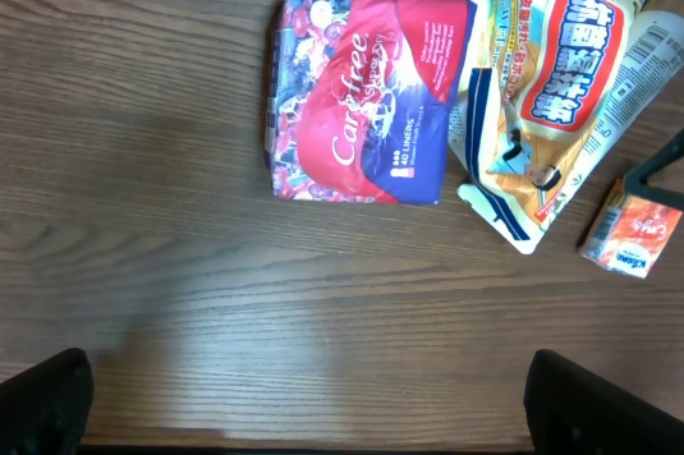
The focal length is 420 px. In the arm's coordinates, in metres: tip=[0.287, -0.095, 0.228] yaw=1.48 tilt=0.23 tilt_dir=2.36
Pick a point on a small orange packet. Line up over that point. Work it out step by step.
Small orange packet: at (634, 225)
Going straight down, the gripper lands at: (256, 185)
Offset right in the image: about 0.314 m
Offset up in the image: about -0.033 m
Image right, in the arm's axes = (cos(yaw), sin(yaw)) = (cos(1.48), sin(1.48)) = (0.091, 0.996)
Image up, in the arm's axes = (-sin(yaw), cos(yaw)) = (-0.996, 0.091)
Move = offset right * image right + offset up * image up = 0.314 * (0.091, 0.996) + (-0.033) * (-0.996, 0.091) = (0.061, 0.310) m
New position = tip + move = (0.287, -0.095) + (0.061, 0.310) = (0.348, 0.215) m
Length of the move = sqrt(0.061^2 + 0.310^2) = 0.316 m
Lined up already (within 0.02 m)? 0.316 >= 0.02, so no
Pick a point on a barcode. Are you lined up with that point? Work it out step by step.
Barcode: at (646, 45)
Going straight down, the gripper lands at: (256, 185)
Offset right in the image: about 0.266 m
Offset up in the image: about 0.104 m
Image right, in the arm's axes = (cos(yaw), sin(yaw)) = (cos(1.48), sin(1.48)) = (0.091, 0.996)
Image up, in the arm's axes = (-sin(yaw), cos(yaw)) = (-0.996, 0.091)
Move = offset right * image right + offset up * image up = 0.266 * (0.091, 0.996) + 0.104 * (-0.996, 0.091) = (-0.079, 0.274) m
New position = tip + move = (0.287, -0.095) + (-0.079, 0.274) = (0.208, 0.179) m
Length of the move = sqrt((-0.079)^2 + 0.274^2) = 0.285 m
Lined up (within 0.02 m)? 0.285 >= 0.02, so no
